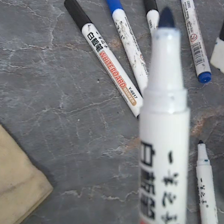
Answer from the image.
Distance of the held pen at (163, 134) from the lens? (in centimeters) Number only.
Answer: 6.3
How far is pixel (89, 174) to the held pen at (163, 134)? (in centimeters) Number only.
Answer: 15.5
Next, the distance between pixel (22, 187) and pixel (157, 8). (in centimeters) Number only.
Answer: 20.7
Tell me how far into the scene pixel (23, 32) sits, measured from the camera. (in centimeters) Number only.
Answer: 25.6
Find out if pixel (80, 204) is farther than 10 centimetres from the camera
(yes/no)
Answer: yes
